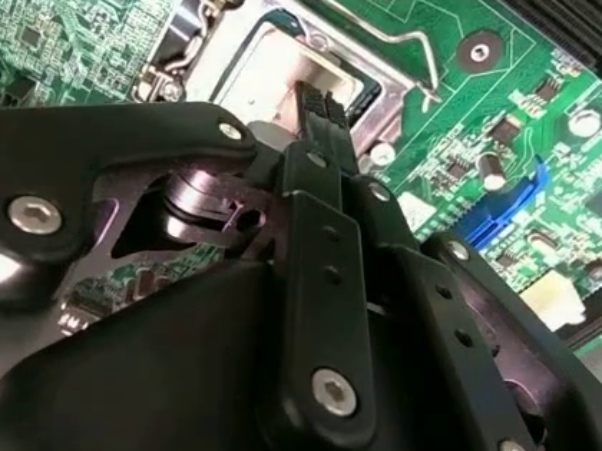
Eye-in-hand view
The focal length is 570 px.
> Give the 3D distance separating the spot at pixel 85,368 and the spot at pixel 384,246. Give it in centimeters. Just the number.
6.9
> Where along the depth axis is the spot at pixel 85,368, counting from the camera in centimeters? Just the number.
6.2
> Find the distance between the spot at pixel 178,341 and the camera. Give it in centimeters. Just the number.
7.3
> How much is the distance from the spot at pixel 349,334 to the spot at pixel 98,76 in centimeters? Just the number.
11.9
> Measure the straight-line distance from the spot at pixel 178,341 to the spot at pixel 575,259. Give it in centimeters. Just the number.
16.9
